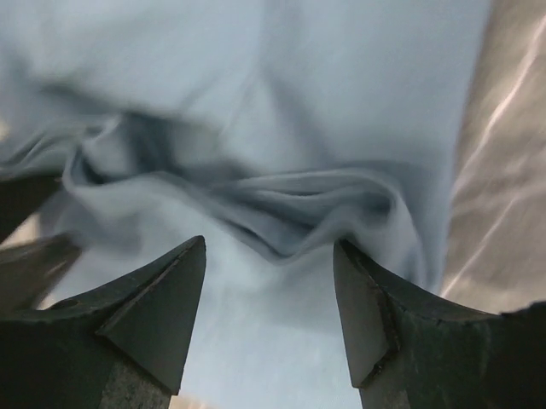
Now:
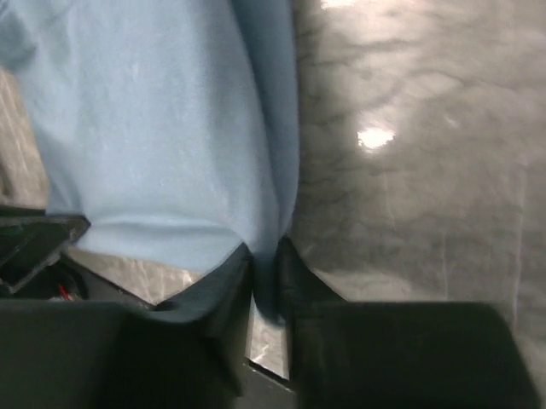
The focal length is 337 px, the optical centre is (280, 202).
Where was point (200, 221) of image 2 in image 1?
out of view
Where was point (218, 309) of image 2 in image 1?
on the gripper
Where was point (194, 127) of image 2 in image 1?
out of view
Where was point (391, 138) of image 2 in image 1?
out of view
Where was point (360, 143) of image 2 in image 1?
out of view
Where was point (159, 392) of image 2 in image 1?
on the gripper
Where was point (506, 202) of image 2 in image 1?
out of view
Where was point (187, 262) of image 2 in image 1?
out of view
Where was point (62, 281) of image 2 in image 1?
out of view
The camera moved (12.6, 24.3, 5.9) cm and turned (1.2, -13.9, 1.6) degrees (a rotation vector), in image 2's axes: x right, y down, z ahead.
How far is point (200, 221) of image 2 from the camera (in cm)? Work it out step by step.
Same point in image 1: out of view, so can't triangulate
Depth by eye ≈ 19.7 cm
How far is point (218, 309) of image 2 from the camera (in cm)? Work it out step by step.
Same point in image 1: it moves with the camera, so can't triangulate
Depth by eye ≈ 7.1 cm
